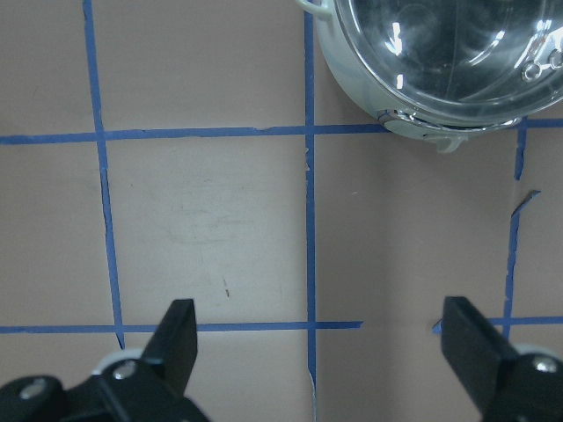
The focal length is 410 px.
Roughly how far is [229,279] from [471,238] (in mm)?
292

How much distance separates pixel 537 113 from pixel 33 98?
564 millimetres

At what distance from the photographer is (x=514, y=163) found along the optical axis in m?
0.468

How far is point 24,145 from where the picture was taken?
469mm

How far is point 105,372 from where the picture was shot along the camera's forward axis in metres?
0.096

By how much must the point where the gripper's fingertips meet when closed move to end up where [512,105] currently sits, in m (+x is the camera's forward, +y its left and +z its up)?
(0.171, -0.169, 0.123)

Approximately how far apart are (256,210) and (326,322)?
16.2cm

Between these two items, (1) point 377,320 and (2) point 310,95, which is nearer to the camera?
(2) point 310,95

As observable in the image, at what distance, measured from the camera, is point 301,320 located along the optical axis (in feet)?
1.651

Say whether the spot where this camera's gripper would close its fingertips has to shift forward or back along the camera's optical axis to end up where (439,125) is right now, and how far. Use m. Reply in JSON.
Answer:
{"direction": "forward", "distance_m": 0.186}

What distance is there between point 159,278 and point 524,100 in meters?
0.420

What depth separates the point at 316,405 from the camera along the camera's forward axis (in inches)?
20.66

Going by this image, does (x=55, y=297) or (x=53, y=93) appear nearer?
(x=53, y=93)

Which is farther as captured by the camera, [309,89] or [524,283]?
[524,283]

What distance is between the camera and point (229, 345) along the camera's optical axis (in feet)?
1.676

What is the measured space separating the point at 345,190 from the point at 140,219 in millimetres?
242

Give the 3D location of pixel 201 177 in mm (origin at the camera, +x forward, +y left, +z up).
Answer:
(475, 101, 37)

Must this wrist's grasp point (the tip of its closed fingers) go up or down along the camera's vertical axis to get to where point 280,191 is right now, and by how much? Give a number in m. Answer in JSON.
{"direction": "up", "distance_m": 0.060}

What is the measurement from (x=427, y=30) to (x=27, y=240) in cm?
50.4

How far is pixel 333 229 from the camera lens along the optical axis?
483 millimetres

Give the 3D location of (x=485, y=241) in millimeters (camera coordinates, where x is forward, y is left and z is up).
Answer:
(484, -231, -37)

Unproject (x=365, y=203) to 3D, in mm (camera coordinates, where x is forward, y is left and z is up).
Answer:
(478, -89, 7)

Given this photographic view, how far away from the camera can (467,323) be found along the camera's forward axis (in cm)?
12.3

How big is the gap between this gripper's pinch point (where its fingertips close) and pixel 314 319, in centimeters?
35.9

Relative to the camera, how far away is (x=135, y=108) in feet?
1.515
